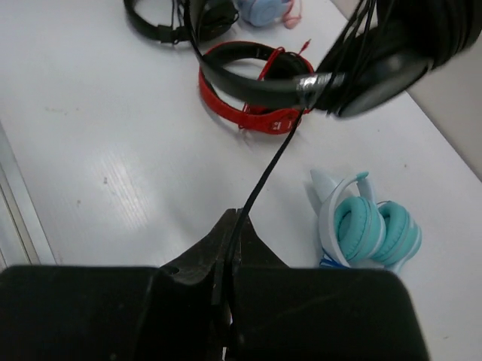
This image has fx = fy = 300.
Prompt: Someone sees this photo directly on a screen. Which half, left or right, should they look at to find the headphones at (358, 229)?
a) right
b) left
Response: a

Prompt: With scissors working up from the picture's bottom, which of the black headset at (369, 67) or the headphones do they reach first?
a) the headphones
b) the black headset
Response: a

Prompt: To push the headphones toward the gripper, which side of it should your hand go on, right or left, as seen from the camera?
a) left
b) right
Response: b

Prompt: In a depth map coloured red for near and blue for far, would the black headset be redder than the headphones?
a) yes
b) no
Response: a

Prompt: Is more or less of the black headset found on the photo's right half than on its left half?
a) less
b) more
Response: b

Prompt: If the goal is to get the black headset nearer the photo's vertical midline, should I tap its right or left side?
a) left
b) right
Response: b

